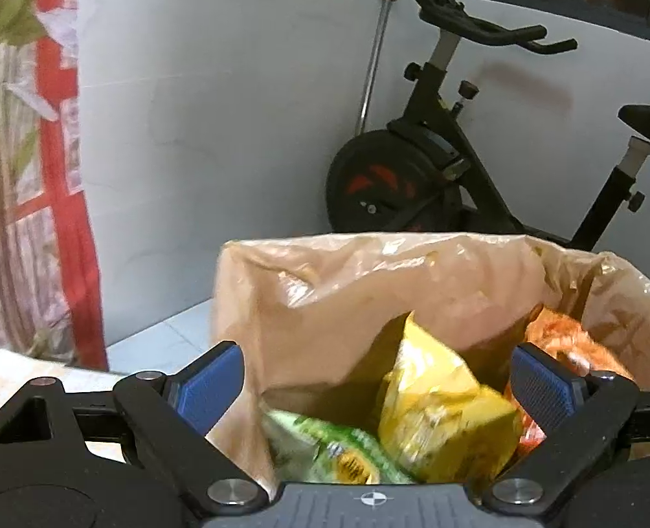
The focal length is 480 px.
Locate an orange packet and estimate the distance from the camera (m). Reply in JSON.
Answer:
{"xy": [573, 347], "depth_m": 0.290}

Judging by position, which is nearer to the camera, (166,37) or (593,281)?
(593,281)

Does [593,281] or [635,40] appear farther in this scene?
[635,40]

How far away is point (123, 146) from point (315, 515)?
1105 millimetres

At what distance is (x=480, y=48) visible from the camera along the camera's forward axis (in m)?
1.348

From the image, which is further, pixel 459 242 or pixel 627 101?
pixel 627 101

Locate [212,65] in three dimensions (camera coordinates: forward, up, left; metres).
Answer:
(1.119, 0.491, 0.292)

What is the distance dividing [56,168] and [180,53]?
0.559 m

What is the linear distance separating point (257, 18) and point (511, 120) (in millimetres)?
812

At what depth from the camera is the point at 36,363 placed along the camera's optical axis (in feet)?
1.563

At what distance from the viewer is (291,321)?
1.054ft

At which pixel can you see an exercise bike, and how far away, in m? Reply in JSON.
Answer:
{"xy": [450, 159], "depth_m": 1.239}

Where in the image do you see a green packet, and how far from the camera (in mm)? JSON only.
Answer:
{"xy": [334, 450], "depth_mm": 283}

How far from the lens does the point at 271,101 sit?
1.317 m

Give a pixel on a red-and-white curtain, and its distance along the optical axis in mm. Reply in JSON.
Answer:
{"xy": [56, 120], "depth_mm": 583}

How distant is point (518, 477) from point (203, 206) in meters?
1.282

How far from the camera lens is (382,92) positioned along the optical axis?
1613 millimetres

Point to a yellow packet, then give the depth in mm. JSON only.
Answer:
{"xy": [437, 411], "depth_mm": 301}

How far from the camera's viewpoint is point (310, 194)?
1.590 metres

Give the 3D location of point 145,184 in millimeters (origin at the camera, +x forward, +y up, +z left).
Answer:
(1107, 185, 438)

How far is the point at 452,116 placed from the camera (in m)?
1.225

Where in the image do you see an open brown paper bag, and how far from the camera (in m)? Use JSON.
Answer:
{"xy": [321, 301], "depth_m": 0.320}

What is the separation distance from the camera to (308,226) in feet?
5.387
